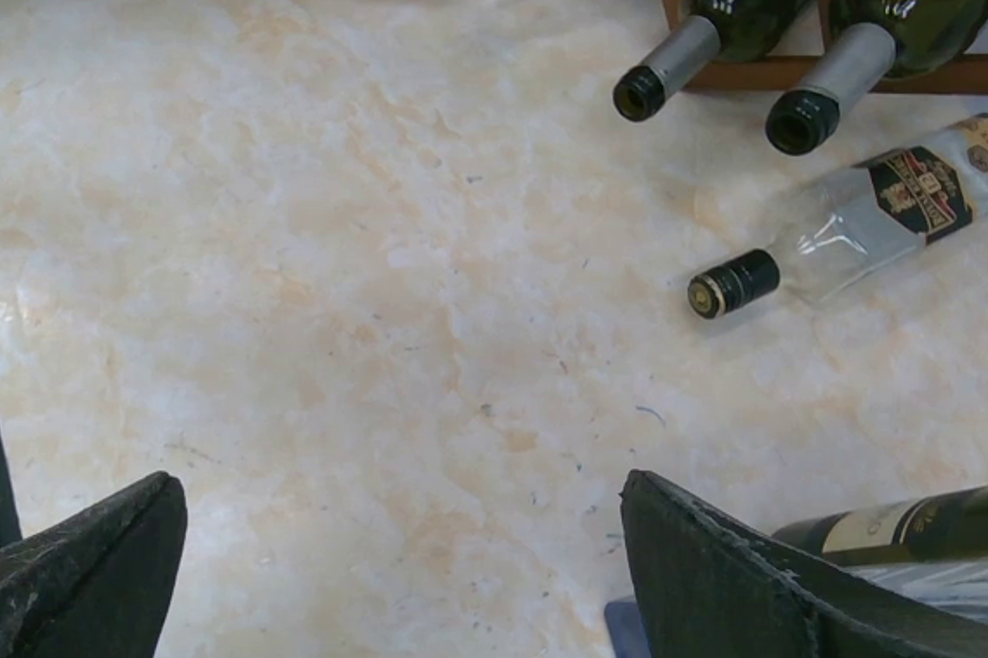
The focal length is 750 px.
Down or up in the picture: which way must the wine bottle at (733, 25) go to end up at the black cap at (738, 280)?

Down.

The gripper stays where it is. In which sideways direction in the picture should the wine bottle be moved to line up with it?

Left.

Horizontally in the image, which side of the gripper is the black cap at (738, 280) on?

Right.

